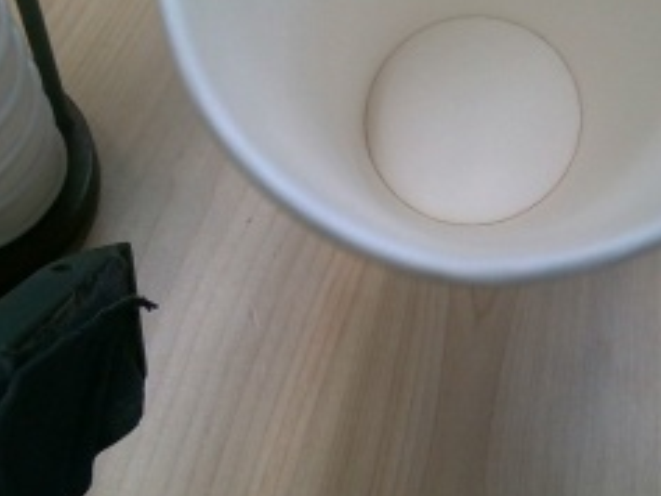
Question: How far is the surface at (138, 204) from where the picture was taken? Roughly is fine.
Answer: roughly 23 cm

Question: Depth estimate for the surface at (316, 341), please. Roughly is fine.
Answer: roughly 22 cm

Question: I'd like to know how much farther the surface at (626, 291) is than the surface at (308, 441) from where the camera is. Roughly is fine.
Answer: roughly 4 cm

Question: Looking at this photo, what's the depth of the surface at (575, 293)? Roughly is fine.
Answer: roughly 23 cm

Question: Find the distance between the surface at (453, 438) and the camera. Roughly is fine.
Answer: roughly 20 cm

Question: I'd like the distance from the camera to the surface at (32, 427). Roughly is fine.
Answer: roughly 7 cm

Question: Estimate, in the real 3D scene, the distance from the surface at (453, 438) to the surface at (32, 427). Roughly is fine.
Answer: roughly 16 cm

